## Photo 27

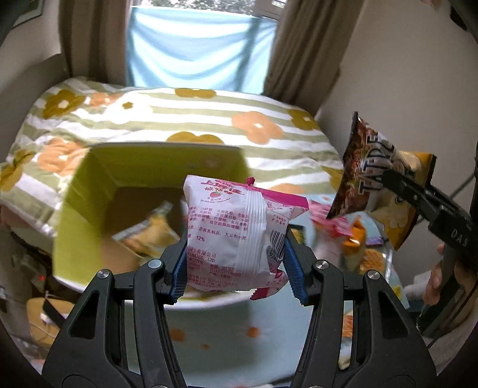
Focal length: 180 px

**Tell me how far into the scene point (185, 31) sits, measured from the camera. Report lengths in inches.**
Approx. 37.3 in.

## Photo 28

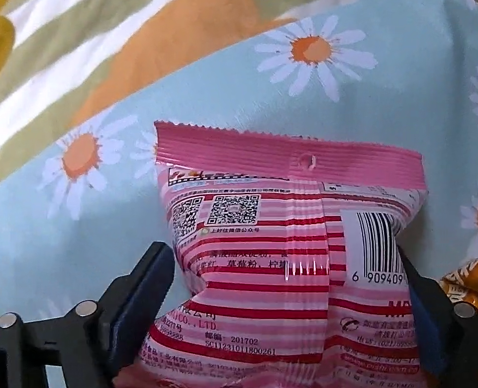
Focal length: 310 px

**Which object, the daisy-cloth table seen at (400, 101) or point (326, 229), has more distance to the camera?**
The daisy-cloth table seen at (400, 101).

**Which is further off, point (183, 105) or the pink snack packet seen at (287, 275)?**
Point (183, 105).

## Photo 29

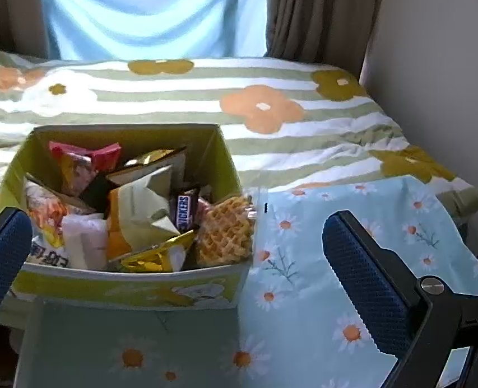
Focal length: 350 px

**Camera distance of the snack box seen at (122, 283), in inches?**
Approx. 14.0 in.

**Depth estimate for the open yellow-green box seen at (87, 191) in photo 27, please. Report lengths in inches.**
Approx. 10.1 in.

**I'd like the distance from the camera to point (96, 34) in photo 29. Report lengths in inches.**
Approx. 57.4 in.

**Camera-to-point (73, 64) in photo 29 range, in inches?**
Approx. 50.1 in.

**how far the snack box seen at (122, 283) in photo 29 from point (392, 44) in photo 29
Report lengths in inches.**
Approx. 58.4 in.

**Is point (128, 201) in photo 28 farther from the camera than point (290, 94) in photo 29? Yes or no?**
No.

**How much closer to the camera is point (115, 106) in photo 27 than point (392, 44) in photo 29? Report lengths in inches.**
21.6 in.

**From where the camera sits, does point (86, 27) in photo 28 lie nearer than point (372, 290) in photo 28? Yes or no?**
No.

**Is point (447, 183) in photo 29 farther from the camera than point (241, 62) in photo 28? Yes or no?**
Yes.

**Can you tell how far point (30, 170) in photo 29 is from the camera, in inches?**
Approx. 18.2 in.

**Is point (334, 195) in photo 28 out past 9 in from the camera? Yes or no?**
No.

